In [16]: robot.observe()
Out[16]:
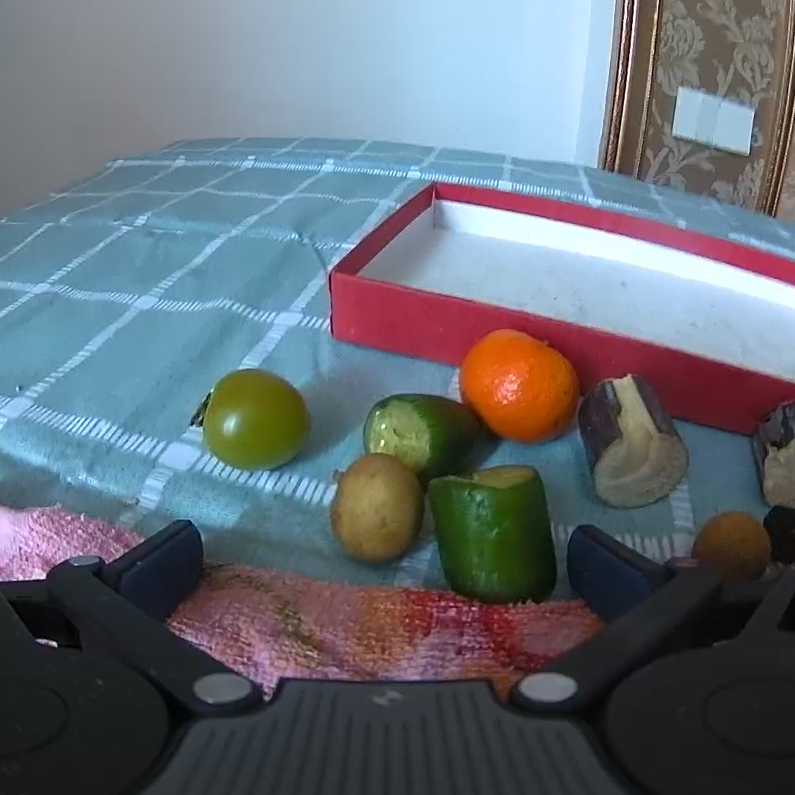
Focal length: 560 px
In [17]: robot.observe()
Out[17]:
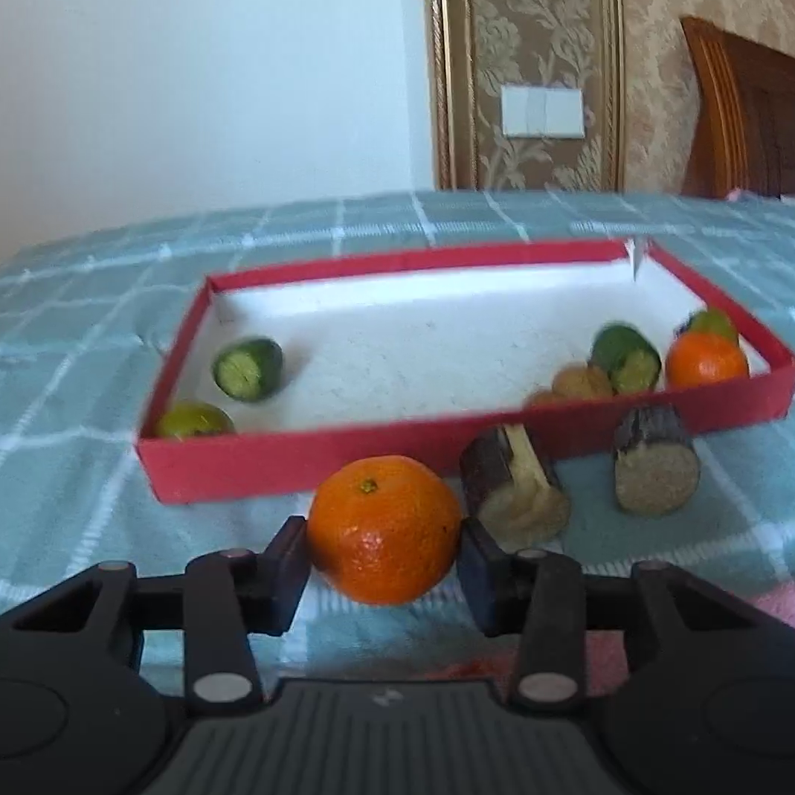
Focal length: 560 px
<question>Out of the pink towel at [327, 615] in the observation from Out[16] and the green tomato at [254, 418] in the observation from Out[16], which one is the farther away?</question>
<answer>the green tomato</answer>
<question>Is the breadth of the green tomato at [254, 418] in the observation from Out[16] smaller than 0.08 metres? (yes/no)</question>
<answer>yes</answer>
